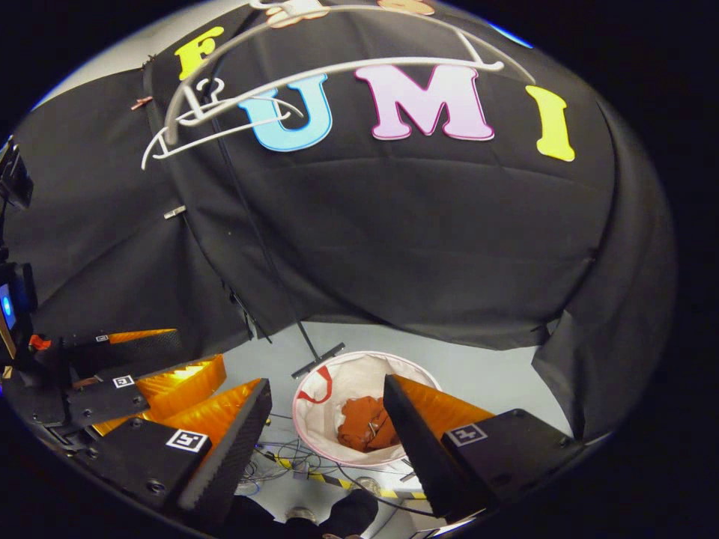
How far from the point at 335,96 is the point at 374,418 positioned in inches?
50.86

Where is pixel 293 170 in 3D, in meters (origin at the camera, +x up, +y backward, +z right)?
(0.409, -0.771, -0.223)

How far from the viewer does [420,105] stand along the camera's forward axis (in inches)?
20.63

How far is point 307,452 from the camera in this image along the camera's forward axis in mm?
759

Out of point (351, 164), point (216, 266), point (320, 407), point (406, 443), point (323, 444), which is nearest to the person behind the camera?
point (406, 443)

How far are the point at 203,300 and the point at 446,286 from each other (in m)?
1.193

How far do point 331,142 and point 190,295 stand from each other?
1033 millimetres

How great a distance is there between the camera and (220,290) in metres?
1.119

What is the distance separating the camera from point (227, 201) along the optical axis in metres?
0.865

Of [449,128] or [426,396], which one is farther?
[449,128]

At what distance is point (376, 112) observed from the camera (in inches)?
22.63

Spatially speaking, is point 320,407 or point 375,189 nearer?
point 320,407

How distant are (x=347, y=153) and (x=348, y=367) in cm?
78.1

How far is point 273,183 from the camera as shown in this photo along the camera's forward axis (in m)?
0.825

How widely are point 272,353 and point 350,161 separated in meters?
1.242

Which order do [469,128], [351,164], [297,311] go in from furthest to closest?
[297,311] → [351,164] → [469,128]

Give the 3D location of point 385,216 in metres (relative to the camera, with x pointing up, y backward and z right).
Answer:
(0.211, -0.829, 0.095)

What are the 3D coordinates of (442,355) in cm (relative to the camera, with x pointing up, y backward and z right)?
(-51.5, -116.9, 46.4)

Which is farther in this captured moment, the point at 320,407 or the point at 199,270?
the point at 199,270

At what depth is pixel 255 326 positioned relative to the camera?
1.354m

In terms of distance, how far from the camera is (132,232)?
649mm

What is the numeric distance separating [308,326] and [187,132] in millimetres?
1381

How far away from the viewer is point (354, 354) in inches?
26.13
